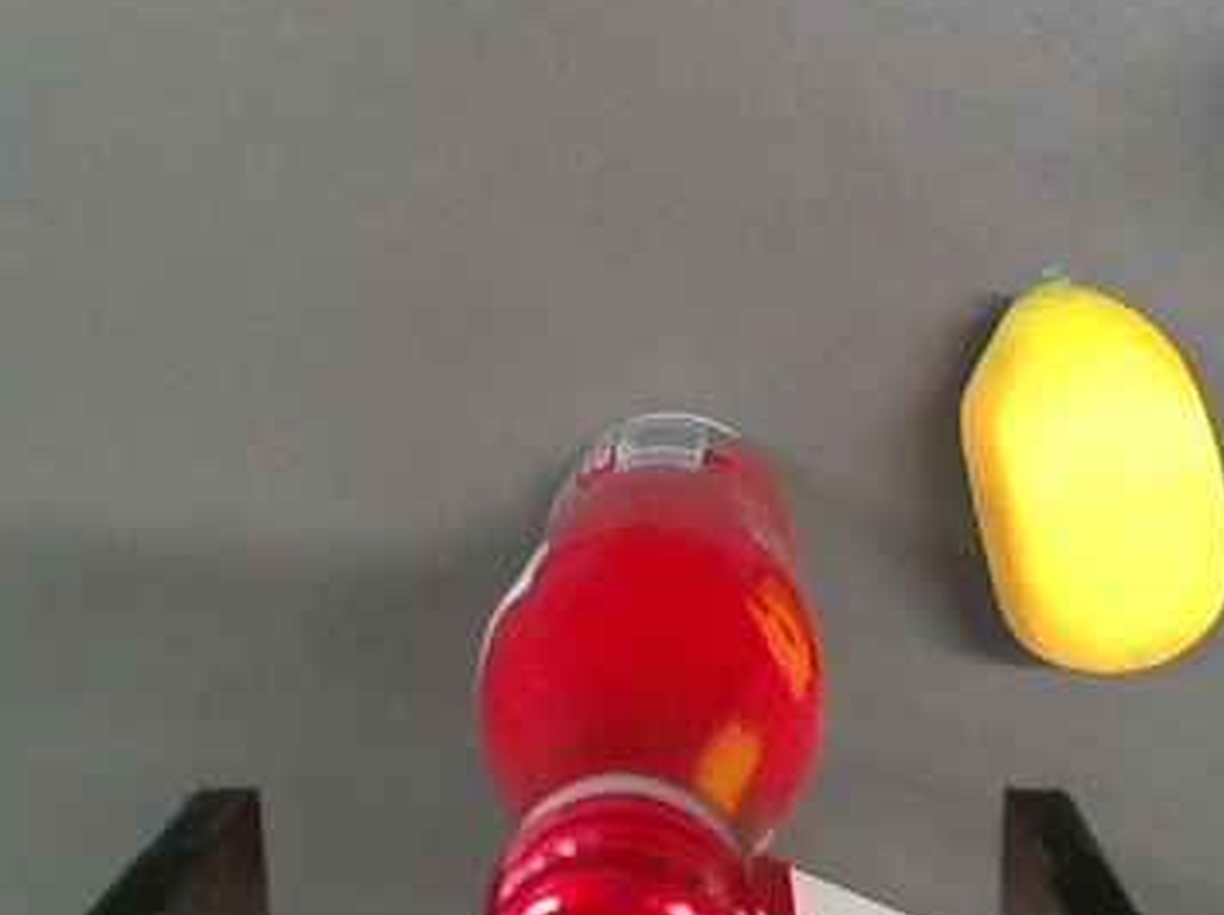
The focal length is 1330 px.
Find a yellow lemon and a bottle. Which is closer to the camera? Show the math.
Yellow lemon: at (1085, 430), depth ~ 26.0 cm
Bottle: at (653, 673), depth ~ 16.9 cm
Compare the depths: 16.9 < 26.0
Closer: bottle
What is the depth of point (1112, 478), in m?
0.26
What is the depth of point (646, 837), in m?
0.13
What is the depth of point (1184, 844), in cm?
31.8
